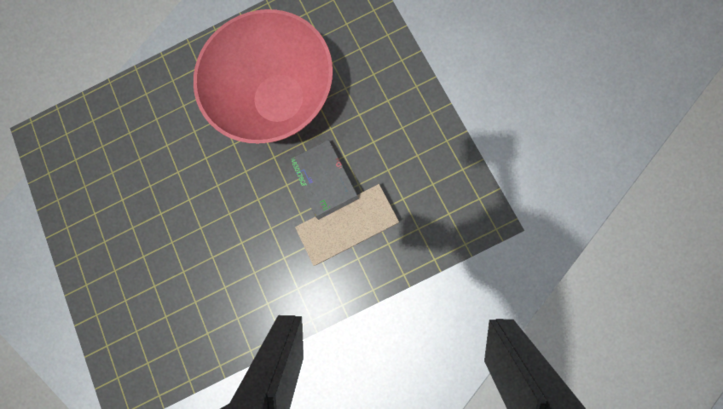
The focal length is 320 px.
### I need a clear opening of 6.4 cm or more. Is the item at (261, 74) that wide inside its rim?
yes

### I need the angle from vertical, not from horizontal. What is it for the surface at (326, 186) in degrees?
76

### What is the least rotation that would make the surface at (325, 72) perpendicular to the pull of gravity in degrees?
60

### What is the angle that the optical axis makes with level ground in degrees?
81

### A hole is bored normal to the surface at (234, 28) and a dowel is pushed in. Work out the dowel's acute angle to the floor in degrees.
23

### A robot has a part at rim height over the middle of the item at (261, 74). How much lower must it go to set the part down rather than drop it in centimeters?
5.2

